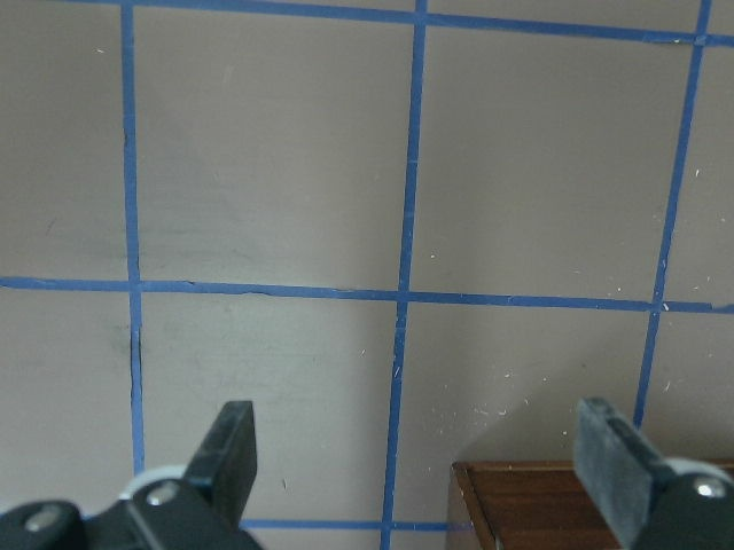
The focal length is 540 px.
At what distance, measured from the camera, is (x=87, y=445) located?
502 mm

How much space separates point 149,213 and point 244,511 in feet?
0.981

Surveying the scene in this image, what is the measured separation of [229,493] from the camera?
0.120 m

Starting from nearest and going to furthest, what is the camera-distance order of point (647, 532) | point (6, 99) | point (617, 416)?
point (647, 532), point (617, 416), point (6, 99)

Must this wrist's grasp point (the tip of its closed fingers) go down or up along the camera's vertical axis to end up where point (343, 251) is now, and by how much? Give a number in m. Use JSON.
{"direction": "up", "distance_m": 0.059}

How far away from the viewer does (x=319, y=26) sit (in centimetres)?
44.1

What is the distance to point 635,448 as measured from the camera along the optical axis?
11.2cm

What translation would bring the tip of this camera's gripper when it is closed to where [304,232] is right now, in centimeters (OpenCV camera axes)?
(-7.5, -7.6, 31.5)

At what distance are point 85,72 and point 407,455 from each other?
17.43 inches

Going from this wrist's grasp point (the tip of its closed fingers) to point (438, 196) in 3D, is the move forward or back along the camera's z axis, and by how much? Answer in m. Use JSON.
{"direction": "forward", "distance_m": 0.315}

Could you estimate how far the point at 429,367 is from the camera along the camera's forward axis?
0.504m

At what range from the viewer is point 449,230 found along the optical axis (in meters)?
0.480

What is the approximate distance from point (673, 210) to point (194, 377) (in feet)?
1.525

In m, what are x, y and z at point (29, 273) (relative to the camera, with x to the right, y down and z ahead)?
(-0.304, 0.000, 0.468)

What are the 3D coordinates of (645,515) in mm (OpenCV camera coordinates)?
(41, 37, 81)

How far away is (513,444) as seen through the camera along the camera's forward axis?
1.718 feet

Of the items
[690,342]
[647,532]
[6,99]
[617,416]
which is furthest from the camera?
[690,342]

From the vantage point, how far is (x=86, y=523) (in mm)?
99

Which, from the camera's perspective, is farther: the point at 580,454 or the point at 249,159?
the point at 249,159

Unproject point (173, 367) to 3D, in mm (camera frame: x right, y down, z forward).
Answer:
(-186, 86, 492)

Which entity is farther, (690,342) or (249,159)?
(690,342)

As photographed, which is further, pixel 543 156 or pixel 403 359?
pixel 403 359

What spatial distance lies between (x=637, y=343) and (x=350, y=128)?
33.5 cm

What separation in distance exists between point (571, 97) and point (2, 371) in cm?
56.3

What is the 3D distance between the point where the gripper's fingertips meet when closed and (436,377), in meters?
0.356

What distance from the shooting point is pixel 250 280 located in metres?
0.480

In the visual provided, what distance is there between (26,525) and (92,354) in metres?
0.444
